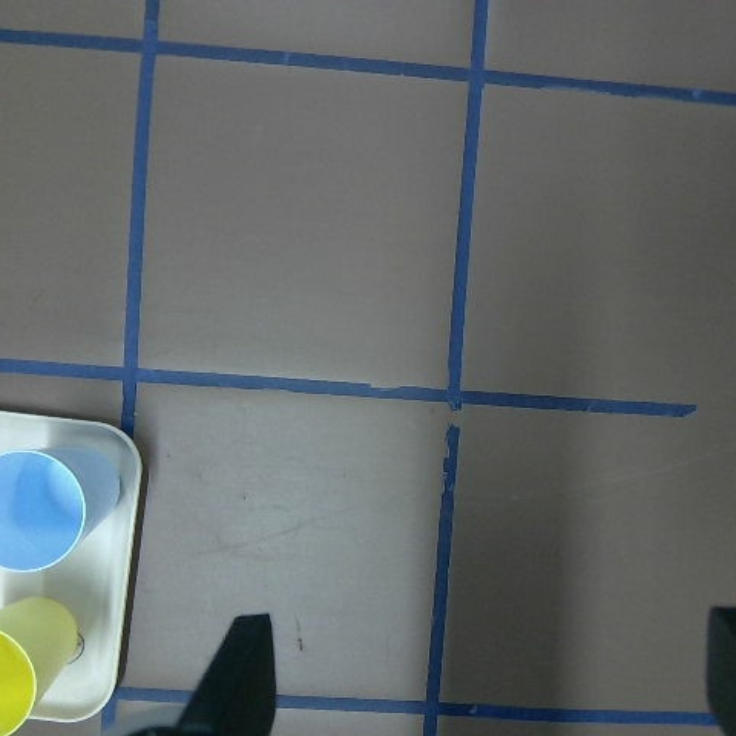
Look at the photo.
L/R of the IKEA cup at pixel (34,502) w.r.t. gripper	left
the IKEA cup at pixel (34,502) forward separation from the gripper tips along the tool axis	30.4 cm
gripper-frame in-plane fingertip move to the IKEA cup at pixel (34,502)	27.6 cm to the left, 6.2 cm down
